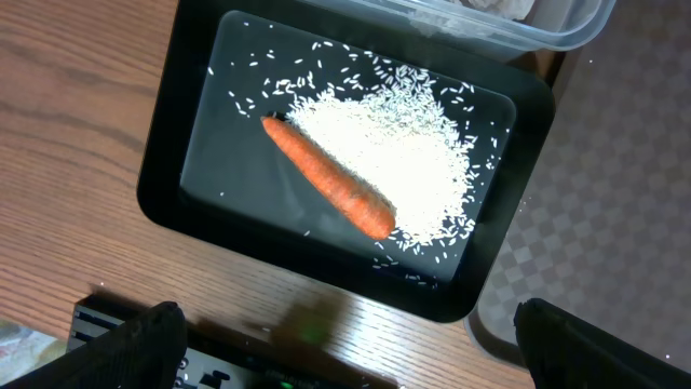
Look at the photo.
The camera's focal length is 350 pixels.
[request] from the fingertips, is the black tray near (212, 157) under 0.2 m away
A) Yes B) No
[reply] B
[request] The carrot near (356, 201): still ahead of the fingertips after they advance 0.2 m in the direction they face?
A) No B) Yes
[reply] A
[request] The carrot, left or right of the fingertips, and how much?
[reply] right by 0.007 m
